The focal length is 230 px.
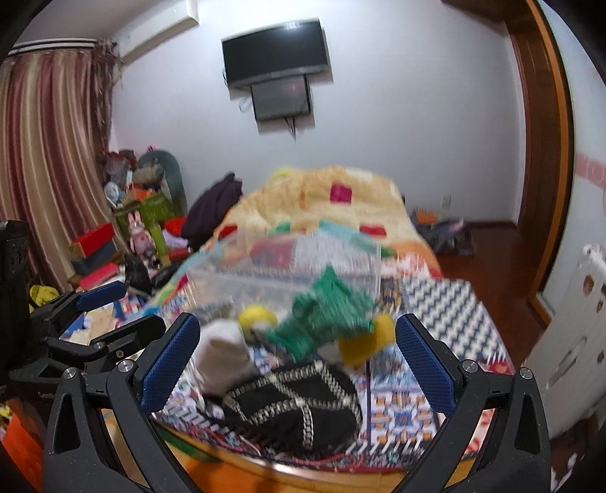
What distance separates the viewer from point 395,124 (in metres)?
1.389

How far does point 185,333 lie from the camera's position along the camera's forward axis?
0.303 feet

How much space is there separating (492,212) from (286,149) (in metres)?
1.884

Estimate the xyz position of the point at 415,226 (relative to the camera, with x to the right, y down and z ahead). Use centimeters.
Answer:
(81.3, -16.9, 144.6)

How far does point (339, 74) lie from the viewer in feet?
4.154

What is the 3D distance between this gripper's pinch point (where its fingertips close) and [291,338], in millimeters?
121

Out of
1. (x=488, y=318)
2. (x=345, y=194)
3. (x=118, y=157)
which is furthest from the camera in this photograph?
(x=118, y=157)

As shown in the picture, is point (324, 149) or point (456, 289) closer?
point (456, 289)

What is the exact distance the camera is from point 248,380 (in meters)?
0.194

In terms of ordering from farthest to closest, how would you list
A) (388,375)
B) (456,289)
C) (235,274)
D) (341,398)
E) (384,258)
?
1. (384,258)
2. (235,274)
3. (456,289)
4. (388,375)
5. (341,398)

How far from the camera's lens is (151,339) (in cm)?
11.5

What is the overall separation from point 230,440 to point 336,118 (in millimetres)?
1730

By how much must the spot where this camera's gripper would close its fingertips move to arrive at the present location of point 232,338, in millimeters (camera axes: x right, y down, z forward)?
(-51, 31, 41)

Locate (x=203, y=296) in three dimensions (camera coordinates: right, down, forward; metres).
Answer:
(-0.134, 0.065, 0.319)

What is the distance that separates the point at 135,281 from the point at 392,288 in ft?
2.727

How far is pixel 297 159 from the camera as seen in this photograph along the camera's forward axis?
1631 mm

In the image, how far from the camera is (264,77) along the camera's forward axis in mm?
1276

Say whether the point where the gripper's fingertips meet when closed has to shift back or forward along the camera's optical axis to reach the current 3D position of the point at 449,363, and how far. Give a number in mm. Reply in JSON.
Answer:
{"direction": "back", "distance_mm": 64}

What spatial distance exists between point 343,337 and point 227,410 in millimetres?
125

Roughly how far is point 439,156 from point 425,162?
13.6 cm

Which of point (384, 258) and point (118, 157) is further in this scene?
point (118, 157)

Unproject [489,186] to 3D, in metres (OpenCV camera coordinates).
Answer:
(1.661, -0.559, 1.444)

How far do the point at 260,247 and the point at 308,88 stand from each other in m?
1.390

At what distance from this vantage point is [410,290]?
1.141 feet

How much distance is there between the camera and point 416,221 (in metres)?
1.479

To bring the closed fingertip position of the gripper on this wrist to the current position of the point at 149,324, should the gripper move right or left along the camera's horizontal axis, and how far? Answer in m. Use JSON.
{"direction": "left", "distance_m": 0.090}

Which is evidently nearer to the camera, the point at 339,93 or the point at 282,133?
the point at 339,93
